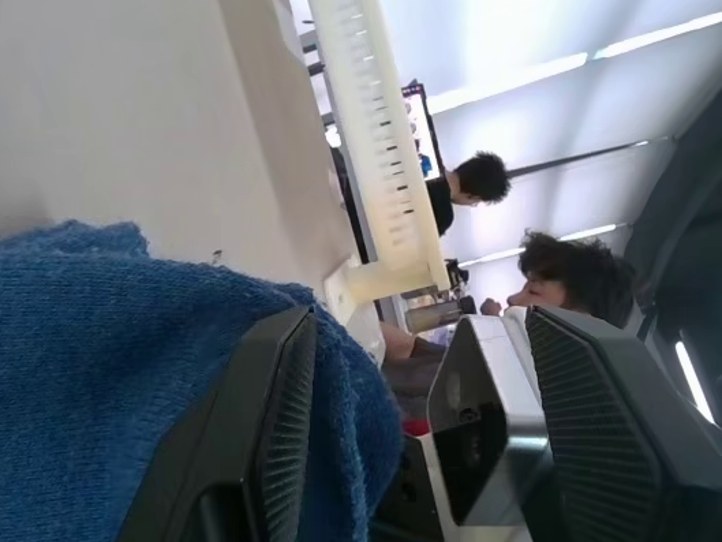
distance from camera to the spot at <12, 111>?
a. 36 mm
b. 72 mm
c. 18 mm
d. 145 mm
d.
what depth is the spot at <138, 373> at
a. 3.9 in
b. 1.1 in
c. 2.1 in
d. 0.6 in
a.
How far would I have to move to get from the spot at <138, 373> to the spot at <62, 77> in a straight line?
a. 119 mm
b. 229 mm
a.
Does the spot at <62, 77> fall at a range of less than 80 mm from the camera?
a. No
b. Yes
a.
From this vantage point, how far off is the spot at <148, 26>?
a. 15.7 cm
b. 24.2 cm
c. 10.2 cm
b.
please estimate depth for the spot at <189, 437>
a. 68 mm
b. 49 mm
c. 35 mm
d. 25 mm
a.
